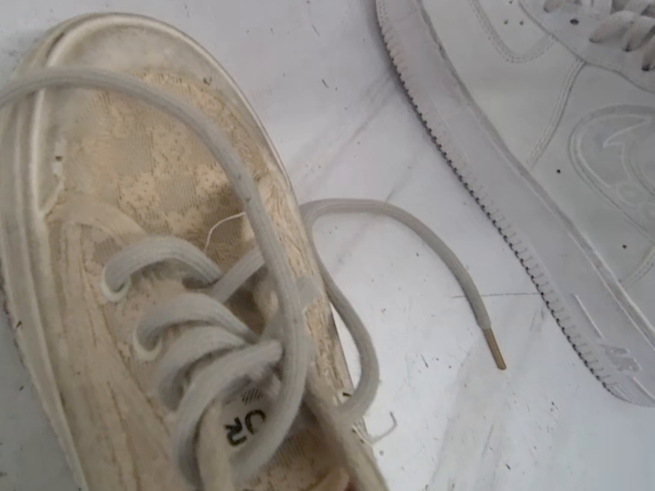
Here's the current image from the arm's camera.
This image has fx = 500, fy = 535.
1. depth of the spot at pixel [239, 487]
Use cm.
9 cm.
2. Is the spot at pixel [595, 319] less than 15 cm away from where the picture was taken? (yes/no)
No.
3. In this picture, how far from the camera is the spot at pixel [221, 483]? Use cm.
8 cm.
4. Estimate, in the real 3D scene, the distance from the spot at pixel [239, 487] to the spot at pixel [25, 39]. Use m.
0.17 m.
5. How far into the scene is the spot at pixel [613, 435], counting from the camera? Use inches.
12 in.
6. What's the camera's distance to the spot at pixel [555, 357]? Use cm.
29 cm.
